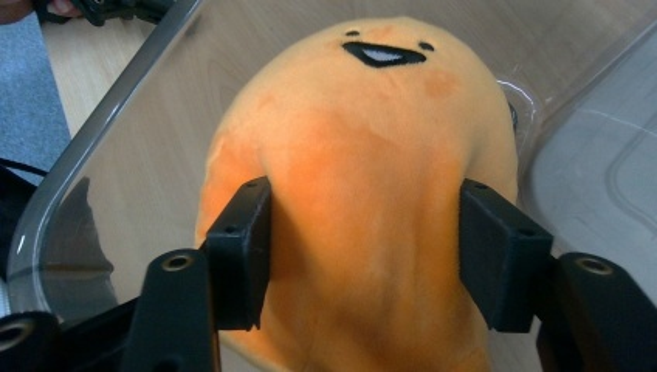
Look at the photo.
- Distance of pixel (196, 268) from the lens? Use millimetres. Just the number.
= 64
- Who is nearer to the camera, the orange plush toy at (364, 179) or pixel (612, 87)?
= orange plush toy at (364, 179)
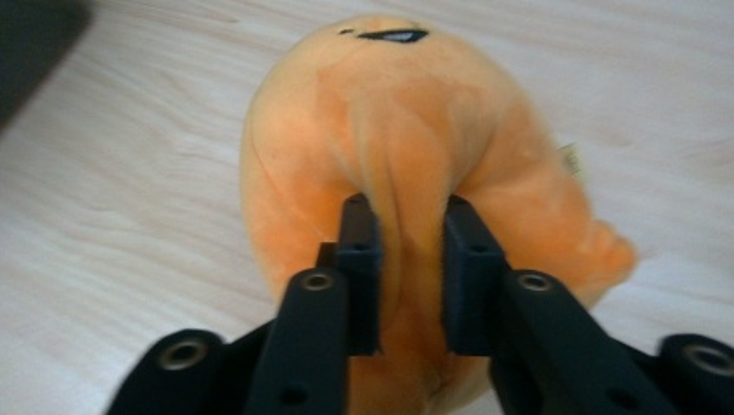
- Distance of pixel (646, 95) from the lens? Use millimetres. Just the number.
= 216
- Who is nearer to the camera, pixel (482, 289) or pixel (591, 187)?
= pixel (482, 289)
